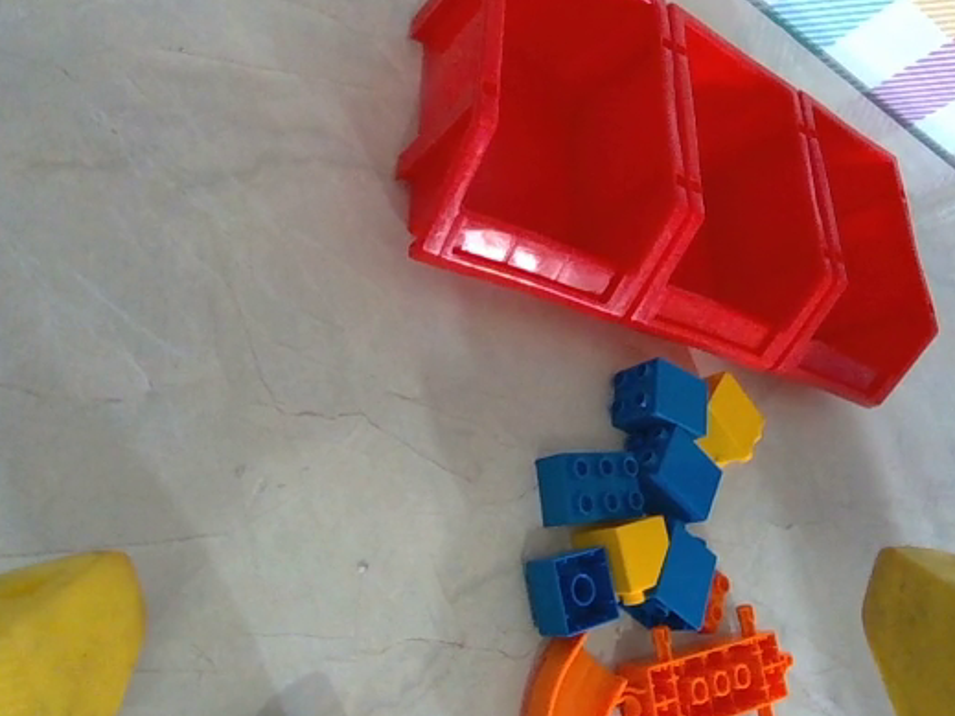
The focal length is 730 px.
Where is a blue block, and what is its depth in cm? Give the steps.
Location: (569, 588)
Endpoints: (529, 602), (610, 585)
Size in the image = √((610 - 529)² + (602 - 585)²) = 83 px
Real size ≈ 3.7 cm
Depth = focal length · real size / size in the image = 730 · 3.7 / 83 = 32.5 cm
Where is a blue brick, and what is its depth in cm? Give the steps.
Location: (655, 391)
Endpoints: (615, 395), (707, 398)
Size in the image = √((707 - 615)² + (398 - 395)²) = 92 px
Real size ≈ 4.9 cm
Depth = focal length · real size / size in the image = 730 · 4.9 / 92 = 38.9 cm
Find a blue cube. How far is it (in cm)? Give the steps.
Location: (679, 477)
Endpoints: (650, 448), (707, 517)
Size in the image = √((707 - 650)² + (517 - 448)²) = 89 px
Real size ≈ 4.6 cm
Depth = focal length · real size / size in the image = 730 · 4.6 / 89 = 37.7 cm
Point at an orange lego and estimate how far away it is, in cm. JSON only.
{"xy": [679, 698], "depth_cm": 32.6}
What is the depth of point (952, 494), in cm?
58.0
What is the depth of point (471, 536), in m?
0.313
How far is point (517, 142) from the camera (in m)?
0.408
